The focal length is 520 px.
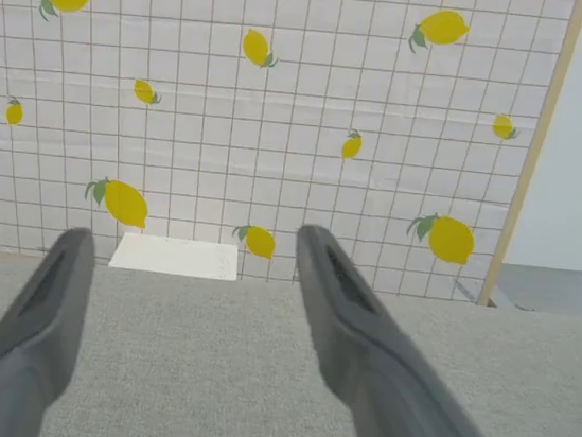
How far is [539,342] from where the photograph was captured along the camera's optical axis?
1.458 ft

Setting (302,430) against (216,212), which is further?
(216,212)

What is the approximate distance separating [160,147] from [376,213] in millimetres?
404

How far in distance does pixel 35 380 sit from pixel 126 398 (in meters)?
0.25

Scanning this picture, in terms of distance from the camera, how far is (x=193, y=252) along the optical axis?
0.93 m

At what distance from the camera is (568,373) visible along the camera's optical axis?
0.41 meters

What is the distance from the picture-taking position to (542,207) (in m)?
1.22

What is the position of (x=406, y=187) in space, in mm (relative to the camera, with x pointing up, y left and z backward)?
(56, -194, -966)

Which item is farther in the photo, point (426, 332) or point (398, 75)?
point (398, 75)

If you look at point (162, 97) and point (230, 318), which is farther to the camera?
point (162, 97)

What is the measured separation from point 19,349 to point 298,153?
2.839 ft

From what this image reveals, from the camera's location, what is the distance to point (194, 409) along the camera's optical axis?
30.4 cm

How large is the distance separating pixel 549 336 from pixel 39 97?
2.629ft

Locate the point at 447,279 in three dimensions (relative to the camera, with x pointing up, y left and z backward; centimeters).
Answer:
(-11.2, -28.2, -104.8)

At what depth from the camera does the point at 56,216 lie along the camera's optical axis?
3.065 ft

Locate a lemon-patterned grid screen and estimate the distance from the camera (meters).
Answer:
(177, 108), 0.870 meters

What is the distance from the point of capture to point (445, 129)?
0.93 metres

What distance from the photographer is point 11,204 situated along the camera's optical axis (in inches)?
36.17
